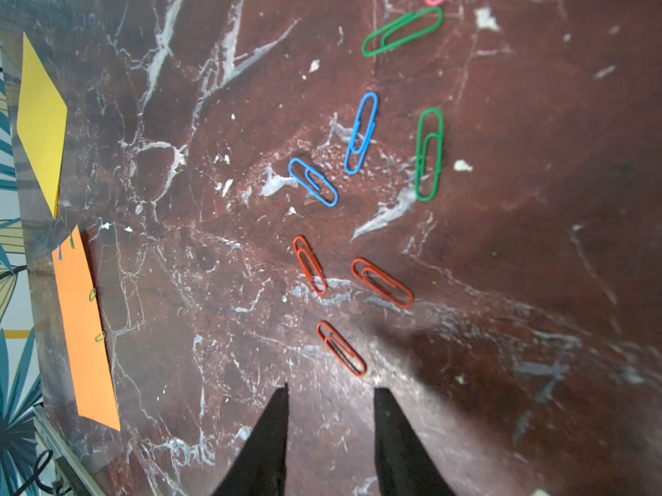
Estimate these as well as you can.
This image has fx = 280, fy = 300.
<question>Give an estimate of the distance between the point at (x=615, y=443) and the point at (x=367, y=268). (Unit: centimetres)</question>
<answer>8.3 centimetres</answer>
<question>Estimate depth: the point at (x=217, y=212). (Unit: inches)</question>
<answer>6.6 inches</answer>
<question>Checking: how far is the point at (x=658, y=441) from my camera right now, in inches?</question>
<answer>2.8 inches</answer>
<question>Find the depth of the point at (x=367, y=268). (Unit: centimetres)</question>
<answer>11.2 centimetres</answer>
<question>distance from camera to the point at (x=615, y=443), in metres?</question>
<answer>0.076 metres</answer>
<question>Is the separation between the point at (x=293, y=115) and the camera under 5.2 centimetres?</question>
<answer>no</answer>
